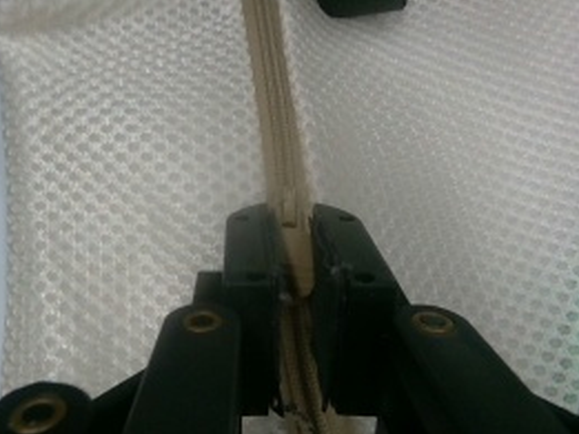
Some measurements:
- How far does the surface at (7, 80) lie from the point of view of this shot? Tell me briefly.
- The surface at (7, 80) sits 5.2 inches from the camera.
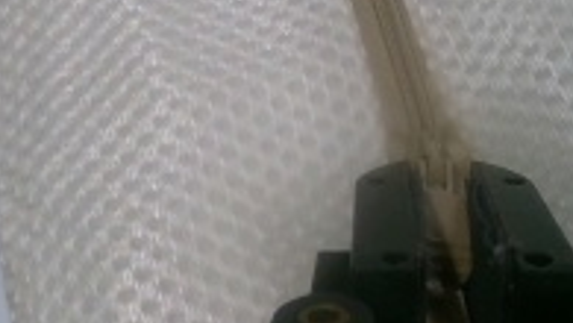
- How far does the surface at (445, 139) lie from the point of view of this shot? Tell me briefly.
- The surface at (445, 139) sits 4.3 inches from the camera.
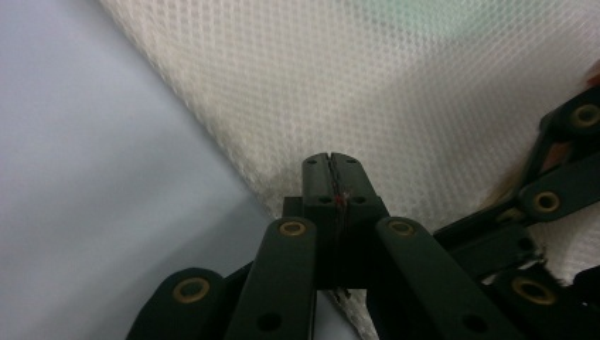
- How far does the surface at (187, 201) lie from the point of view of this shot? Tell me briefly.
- The surface at (187, 201) sits 4.3 inches from the camera.
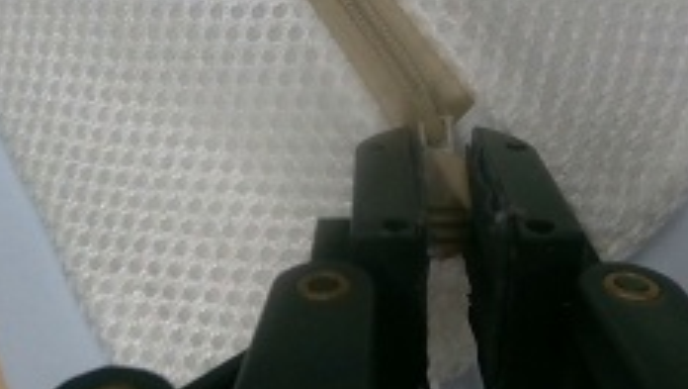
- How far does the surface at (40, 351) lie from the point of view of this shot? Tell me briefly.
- The surface at (40, 351) sits 4.8 inches from the camera.
